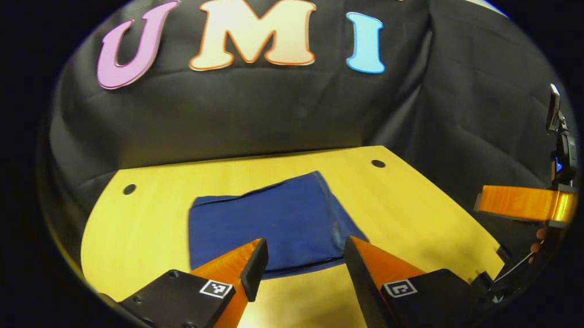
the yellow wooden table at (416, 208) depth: 37.7 cm
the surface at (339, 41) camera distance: 34.4 cm
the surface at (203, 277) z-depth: 7.3 cm
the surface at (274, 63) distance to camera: 34.8 cm
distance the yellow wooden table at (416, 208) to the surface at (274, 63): 52.6 cm
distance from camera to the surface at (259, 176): 43.7 cm
